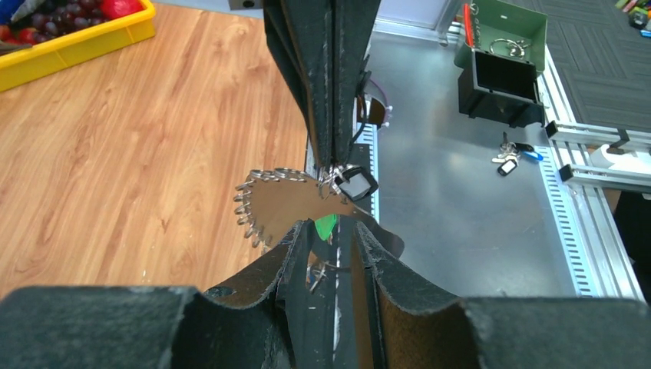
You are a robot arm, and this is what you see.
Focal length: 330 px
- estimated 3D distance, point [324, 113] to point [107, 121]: 0.577 metres
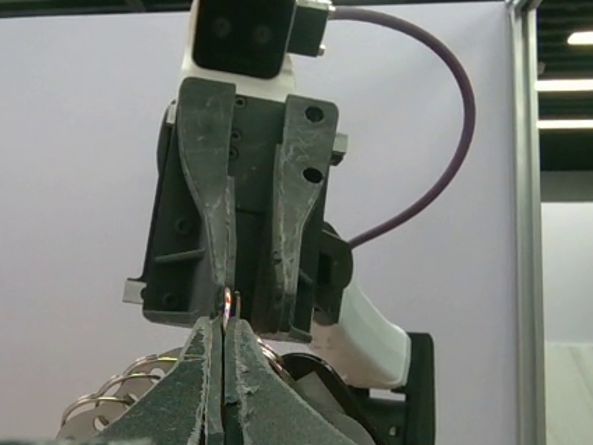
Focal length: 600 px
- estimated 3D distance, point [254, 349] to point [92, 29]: 0.912 metres
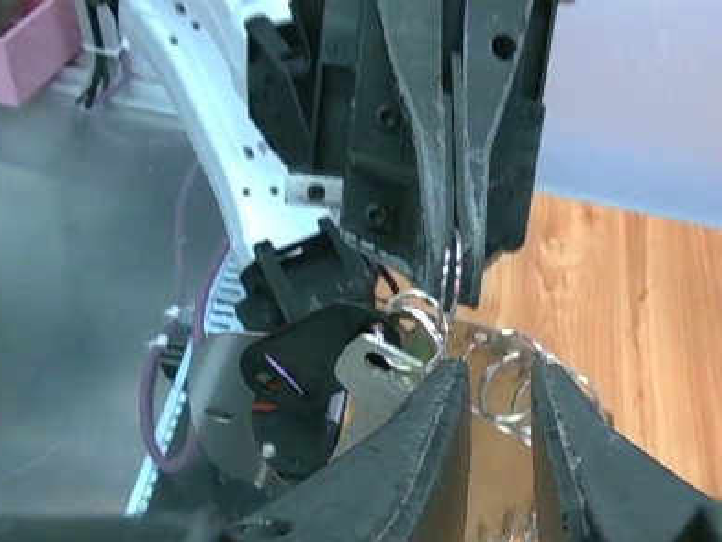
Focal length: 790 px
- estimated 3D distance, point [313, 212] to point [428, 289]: 0.365 metres
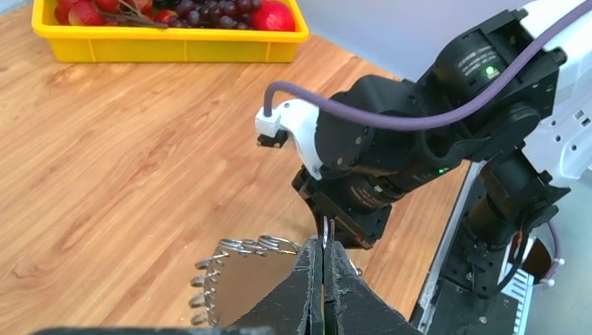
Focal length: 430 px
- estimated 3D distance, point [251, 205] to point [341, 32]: 0.465 metres
